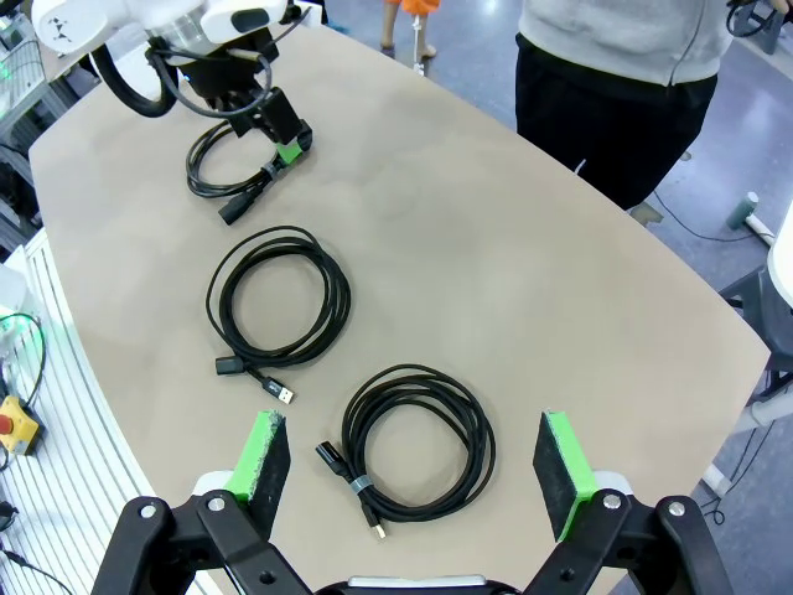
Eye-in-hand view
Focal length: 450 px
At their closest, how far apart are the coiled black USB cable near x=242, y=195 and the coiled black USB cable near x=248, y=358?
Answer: 2.8 cm
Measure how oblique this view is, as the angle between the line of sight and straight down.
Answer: 25°
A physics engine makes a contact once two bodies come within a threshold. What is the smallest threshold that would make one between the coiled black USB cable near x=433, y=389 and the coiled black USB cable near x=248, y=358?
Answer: 5.2 cm
